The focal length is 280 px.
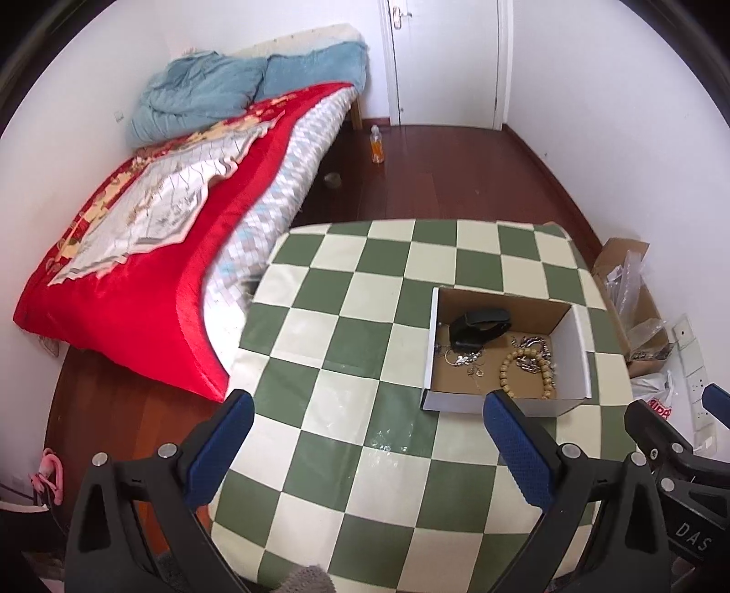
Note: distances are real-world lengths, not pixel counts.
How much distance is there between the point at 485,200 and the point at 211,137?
4.419 ft

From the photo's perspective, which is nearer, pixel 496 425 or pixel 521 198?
pixel 496 425

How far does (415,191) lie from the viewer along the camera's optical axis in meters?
1.251

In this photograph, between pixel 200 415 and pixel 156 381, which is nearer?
pixel 200 415

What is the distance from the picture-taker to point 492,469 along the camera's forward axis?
238 millimetres

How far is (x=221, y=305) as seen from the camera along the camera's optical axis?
0.389m

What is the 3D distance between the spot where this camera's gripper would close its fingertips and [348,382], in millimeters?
191

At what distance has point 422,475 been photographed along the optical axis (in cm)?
24.6

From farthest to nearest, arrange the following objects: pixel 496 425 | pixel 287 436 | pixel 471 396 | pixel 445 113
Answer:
pixel 445 113 > pixel 287 436 > pixel 471 396 > pixel 496 425

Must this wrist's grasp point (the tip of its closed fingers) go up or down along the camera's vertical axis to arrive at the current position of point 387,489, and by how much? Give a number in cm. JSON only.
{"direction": "down", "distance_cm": 14.8}

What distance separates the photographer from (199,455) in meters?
0.063

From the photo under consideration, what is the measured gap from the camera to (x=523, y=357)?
301 millimetres

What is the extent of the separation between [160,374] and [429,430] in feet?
2.091

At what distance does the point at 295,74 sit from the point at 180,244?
5.379 ft

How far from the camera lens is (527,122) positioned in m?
1.324

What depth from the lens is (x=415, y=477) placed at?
0.806ft

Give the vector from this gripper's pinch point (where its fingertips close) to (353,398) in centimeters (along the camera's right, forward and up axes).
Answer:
(-1.5, 17.2, -6.5)

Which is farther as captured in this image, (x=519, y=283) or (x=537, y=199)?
(x=537, y=199)

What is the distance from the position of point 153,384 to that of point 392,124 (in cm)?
225.8

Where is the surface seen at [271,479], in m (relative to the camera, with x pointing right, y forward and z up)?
(-0.105, 0.253, -0.187)

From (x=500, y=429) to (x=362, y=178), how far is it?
1481 mm

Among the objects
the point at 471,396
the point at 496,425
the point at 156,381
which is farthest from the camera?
the point at 156,381

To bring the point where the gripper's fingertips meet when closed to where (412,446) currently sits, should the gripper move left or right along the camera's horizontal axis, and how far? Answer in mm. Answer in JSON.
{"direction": "right", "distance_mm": 47}

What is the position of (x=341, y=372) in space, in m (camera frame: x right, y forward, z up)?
(-0.030, 0.322, -0.074)

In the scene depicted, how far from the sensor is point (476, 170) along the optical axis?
4.417 feet

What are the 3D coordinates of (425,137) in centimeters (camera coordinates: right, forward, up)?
(40.7, 166.1, 119.5)

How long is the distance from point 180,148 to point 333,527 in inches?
63.78
